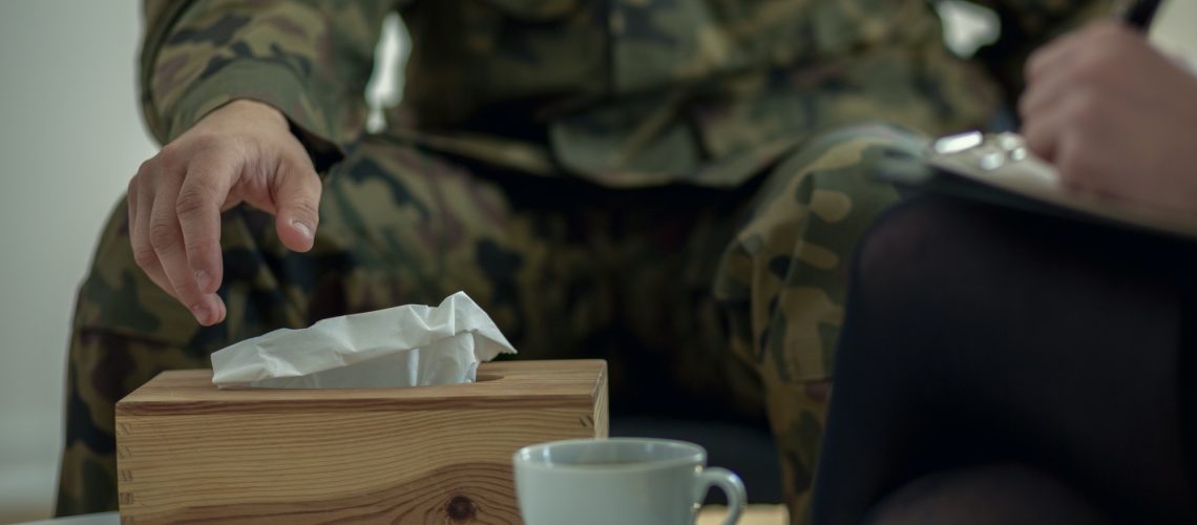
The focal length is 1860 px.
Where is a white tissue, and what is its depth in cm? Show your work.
Position in the image: (368, 350)
Edge pixels: (212, 369), (502, 335)
Apparent span = sqrt((502 - 212)^2 + (369 - 335)^2) = 292 px
True span ≈ 18.5 cm
Depth = focal length * true span / apparent span = 1860 * 18.5 / 292 = 117.8 cm
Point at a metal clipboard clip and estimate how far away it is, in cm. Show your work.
Position in the image: (984, 148)
Edge pixels: (931, 145), (1029, 152)
Apparent span = sqrt((1029 - 931)^2 + (152 - 145)^2) = 98 px
True span ≈ 5.4 cm
Depth = focal length * true span / apparent span = 1860 * 5.4 / 98 = 102.5 cm
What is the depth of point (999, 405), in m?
1.013
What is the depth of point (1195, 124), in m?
0.917
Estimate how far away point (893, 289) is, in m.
1.038
